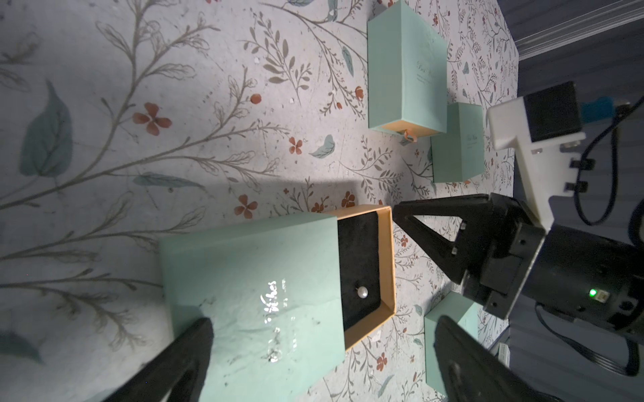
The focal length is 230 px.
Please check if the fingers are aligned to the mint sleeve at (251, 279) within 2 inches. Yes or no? yes
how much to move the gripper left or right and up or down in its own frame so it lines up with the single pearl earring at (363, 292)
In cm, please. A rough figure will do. right 3 centimeters, then down 5 centimeters
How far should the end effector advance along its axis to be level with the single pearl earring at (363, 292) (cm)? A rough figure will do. 6 centimeters
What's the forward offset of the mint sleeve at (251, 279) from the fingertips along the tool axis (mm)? 13 millimeters
